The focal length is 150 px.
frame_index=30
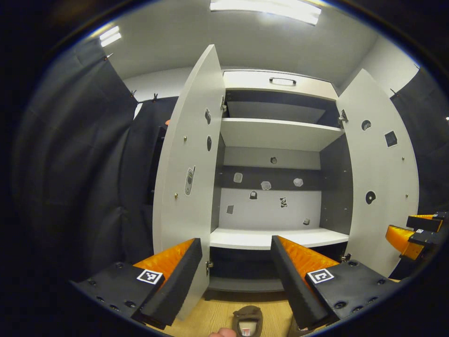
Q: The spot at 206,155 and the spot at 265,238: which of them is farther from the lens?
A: The spot at 265,238
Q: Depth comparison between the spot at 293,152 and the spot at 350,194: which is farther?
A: The spot at 293,152
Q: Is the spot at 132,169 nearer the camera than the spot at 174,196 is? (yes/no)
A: No
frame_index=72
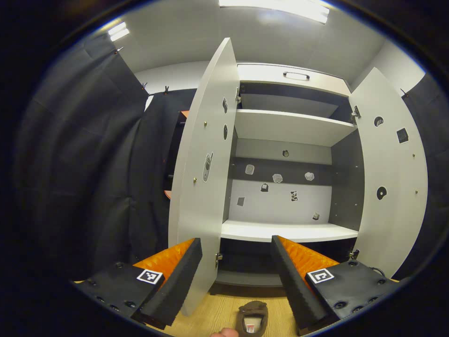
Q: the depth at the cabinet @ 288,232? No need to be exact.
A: About 47cm
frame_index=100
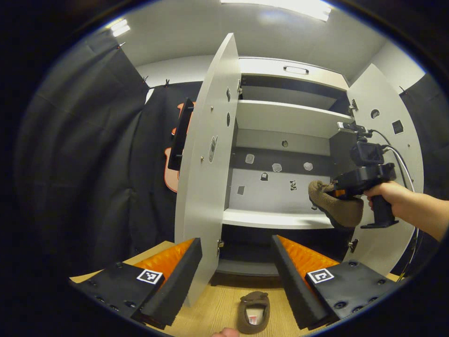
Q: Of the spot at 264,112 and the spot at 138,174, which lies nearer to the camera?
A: The spot at 264,112
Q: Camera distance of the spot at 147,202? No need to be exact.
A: About 91cm
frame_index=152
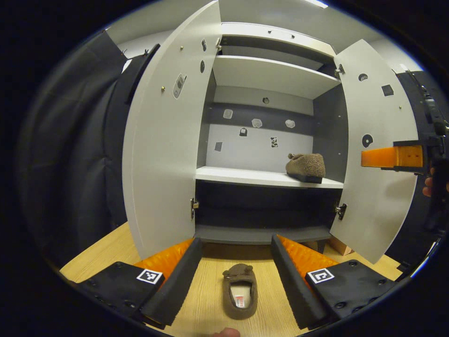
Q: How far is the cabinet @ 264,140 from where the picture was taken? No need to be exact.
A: About 71cm
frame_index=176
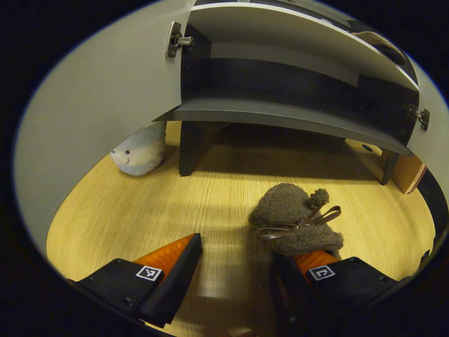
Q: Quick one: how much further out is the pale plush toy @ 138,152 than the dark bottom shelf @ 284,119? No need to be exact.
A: About 5cm
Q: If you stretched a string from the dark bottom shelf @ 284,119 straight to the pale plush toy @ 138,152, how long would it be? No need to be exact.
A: About 23cm
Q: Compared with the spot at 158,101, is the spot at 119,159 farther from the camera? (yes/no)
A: Yes
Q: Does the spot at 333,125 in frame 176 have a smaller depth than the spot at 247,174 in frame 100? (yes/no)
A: Yes
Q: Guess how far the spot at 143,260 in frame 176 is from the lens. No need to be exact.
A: About 8cm
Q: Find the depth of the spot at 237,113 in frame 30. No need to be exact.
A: About 77cm
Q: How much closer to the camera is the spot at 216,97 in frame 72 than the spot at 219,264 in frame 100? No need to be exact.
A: 22cm
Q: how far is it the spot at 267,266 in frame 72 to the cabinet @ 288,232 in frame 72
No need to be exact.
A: About 27cm
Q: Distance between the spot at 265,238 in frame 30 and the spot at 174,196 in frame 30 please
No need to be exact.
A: About 43cm
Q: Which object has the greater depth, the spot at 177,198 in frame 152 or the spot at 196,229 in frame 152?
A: The spot at 196,229 in frame 152
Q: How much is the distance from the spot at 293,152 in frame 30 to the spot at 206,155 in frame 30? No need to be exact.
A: About 56cm
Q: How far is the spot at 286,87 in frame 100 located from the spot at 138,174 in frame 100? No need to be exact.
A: About 102cm
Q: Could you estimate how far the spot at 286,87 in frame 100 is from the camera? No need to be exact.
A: About 58cm
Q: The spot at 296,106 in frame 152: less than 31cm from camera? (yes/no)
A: No
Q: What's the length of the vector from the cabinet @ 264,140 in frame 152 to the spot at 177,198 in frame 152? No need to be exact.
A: About 56cm
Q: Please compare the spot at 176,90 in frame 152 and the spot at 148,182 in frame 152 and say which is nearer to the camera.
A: The spot at 148,182 in frame 152
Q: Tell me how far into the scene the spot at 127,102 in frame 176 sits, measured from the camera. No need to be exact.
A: About 9cm
